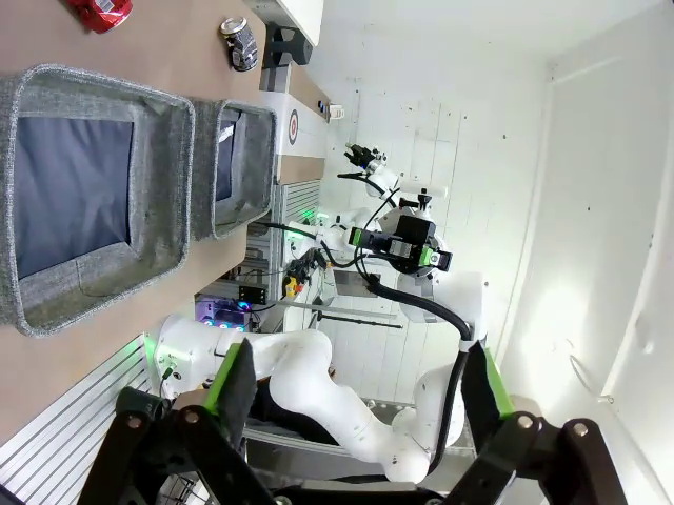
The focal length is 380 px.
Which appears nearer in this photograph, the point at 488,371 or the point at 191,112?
the point at 488,371

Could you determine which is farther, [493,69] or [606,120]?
[493,69]

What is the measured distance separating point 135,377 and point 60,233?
505 millimetres

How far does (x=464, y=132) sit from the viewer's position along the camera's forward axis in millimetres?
3093

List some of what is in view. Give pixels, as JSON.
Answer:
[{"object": "red can", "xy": [100, 12]}]

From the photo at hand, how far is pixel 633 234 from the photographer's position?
172.0 cm

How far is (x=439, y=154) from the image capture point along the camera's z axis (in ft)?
10.419

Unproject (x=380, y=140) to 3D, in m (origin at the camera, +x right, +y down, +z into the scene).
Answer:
(0.348, -1.013, 3.212)

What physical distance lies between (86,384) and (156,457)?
0.653 meters

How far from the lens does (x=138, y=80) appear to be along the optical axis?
0.419m

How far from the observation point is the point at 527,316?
3.095m

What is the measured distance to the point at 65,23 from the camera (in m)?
0.264

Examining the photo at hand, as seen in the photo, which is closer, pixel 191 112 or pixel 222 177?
pixel 191 112

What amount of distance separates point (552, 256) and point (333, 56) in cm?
253.0

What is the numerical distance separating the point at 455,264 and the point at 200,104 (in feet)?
10.404

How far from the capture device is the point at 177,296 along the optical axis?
0.628 m

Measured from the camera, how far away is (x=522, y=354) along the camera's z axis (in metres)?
3.032

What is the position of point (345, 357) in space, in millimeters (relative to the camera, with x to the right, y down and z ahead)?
(51, 979, 3652)
